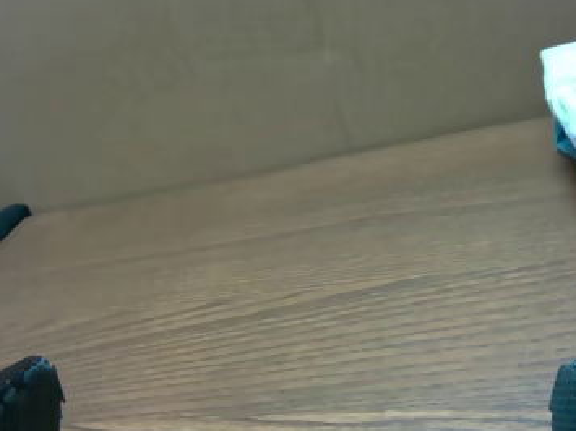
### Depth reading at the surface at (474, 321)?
34.2 cm.

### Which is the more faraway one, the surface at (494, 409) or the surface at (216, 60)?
The surface at (216, 60).

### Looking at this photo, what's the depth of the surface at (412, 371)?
32.4 cm.

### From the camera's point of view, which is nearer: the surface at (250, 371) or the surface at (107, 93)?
The surface at (250, 371).

